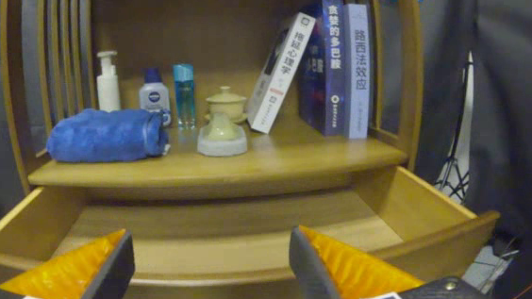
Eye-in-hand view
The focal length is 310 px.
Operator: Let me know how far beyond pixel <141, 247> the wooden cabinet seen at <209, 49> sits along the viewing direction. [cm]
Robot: 25.9 centimetres
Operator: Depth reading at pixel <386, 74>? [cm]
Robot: 82.1 centimetres
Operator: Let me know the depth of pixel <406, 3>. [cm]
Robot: 35.7 centimetres
